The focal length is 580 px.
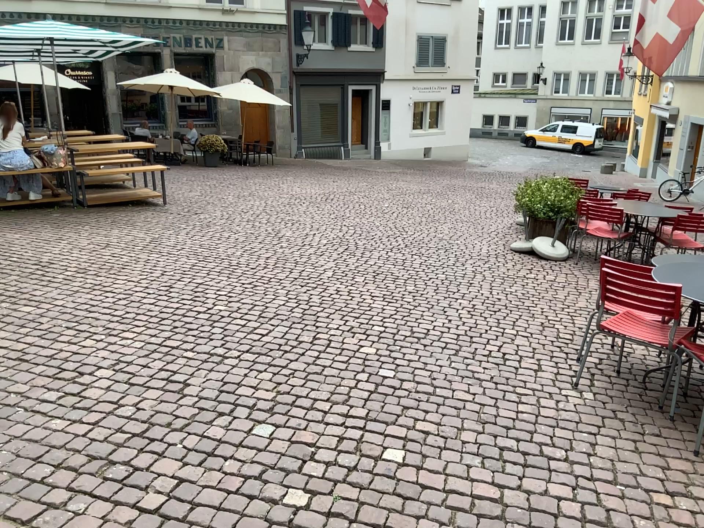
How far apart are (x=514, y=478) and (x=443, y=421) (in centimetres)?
50

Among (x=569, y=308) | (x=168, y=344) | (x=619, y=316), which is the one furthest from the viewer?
(x=569, y=308)

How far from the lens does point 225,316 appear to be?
13.5 ft

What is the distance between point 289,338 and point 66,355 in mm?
1313

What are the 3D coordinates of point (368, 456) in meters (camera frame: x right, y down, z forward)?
(0.10, 0.84, 2.55)

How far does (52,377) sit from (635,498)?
2830mm

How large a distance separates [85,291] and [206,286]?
2.95 feet

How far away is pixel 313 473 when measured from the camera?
2408 mm

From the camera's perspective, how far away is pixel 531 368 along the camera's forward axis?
3.57m

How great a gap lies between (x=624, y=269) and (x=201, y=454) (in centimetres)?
247

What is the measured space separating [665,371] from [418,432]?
1888mm

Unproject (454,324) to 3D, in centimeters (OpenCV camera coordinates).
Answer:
(78, 44, 424)

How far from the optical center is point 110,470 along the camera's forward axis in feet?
7.68

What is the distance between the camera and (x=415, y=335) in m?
3.99

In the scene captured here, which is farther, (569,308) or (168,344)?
(569,308)

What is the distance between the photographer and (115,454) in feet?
8.04

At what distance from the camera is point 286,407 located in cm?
293

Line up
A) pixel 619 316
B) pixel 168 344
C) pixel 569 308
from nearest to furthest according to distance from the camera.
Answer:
pixel 619 316
pixel 168 344
pixel 569 308

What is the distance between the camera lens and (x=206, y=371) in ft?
10.7

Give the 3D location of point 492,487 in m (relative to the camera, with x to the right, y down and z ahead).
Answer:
(0.60, 0.92, 2.41)

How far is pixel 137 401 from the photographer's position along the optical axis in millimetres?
2877
